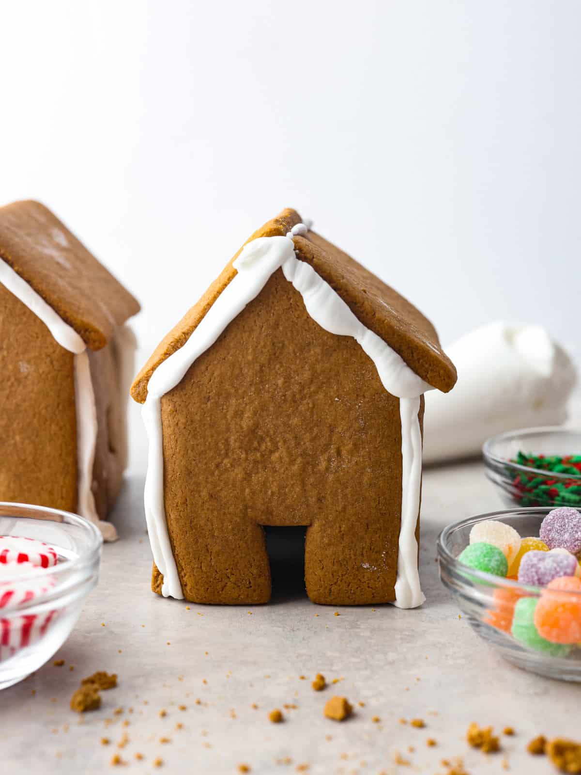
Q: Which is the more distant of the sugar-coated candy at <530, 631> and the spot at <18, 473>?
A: the spot at <18, 473>
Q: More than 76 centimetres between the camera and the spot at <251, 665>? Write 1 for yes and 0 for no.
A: 0
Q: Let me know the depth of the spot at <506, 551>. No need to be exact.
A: roughly 56 centimetres
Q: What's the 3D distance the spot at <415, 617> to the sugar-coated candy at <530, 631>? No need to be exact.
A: roughly 8 centimetres
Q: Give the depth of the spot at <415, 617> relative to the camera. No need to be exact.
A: roughly 58 centimetres
